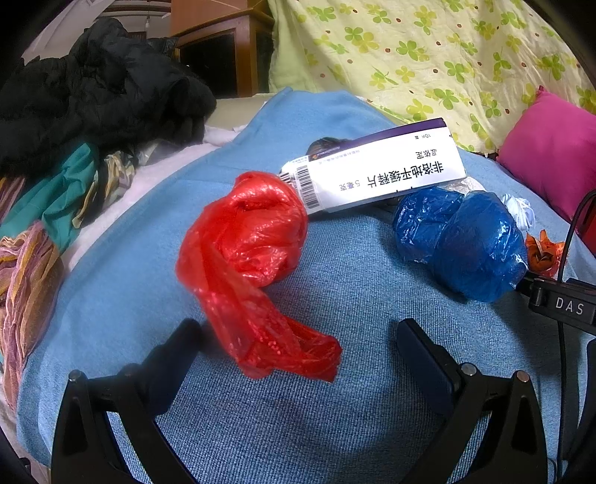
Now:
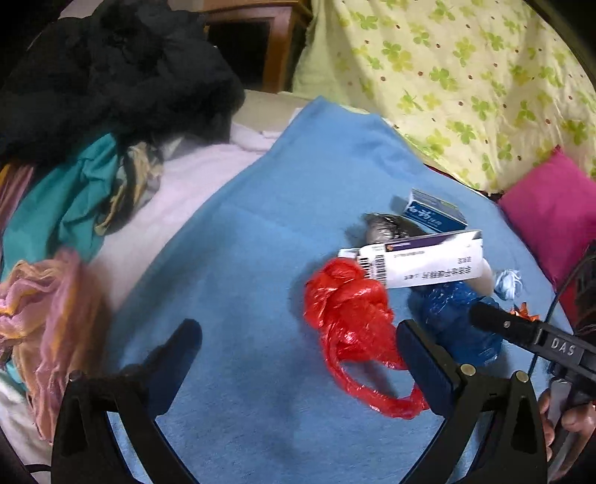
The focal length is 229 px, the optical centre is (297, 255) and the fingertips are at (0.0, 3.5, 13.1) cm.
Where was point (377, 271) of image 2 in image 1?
[301, 185]
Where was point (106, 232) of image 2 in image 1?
[82, 224]
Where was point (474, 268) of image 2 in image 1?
[446, 166]
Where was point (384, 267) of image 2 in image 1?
[309, 178]
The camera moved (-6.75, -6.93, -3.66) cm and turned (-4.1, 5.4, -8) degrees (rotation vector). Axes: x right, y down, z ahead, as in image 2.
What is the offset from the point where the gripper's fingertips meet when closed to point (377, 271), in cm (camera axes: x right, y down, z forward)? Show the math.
Same point in image 1: (301, 185)
Lens distortion: small
Corrected for the turn = (301, 185) rotated by (4.1, -5.4, 8) degrees = (290, 166)
Parallax in y = 166 - 271 = -105 px
Pixels from centre = 166 - 255 = -89 px
Depth = (focal length * move down - pixels from centre * move ahead) / parallax = (229 * (-6.93) - (-89) * (-3.66)) / (-105) = (-1586.97 - 325.74) / (-105) = -1912.71 / (-105) = 18.2 cm
Right of the camera ~ 6.7 cm
Down from the camera ~ 1.3 cm
From the fingertips = (right, down, depth) - fingertips = (6.7, 1.3, 18.2) - (0.0, 3.5, 13.1) = (6.7, -2.2, 5.1) cm
If I closed now, would that point be between the fingertips? no
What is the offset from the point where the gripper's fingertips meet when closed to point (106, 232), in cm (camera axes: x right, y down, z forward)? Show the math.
Same point in image 1: (82, 224)
Lens distortion: too large to triangulate
Depth ~ 20.8 cm
Right of the camera ~ -23.6 cm
Down from the camera ~ -2.9 cm
From the fingertips = (right, down, depth) - fingertips = (-23.6, -2.9, 20.8) - (0.0, 3.5, 13.1) = (-23.6, -6.4, 7.7) cm
If I closed now, would that point be between the fingertips? no
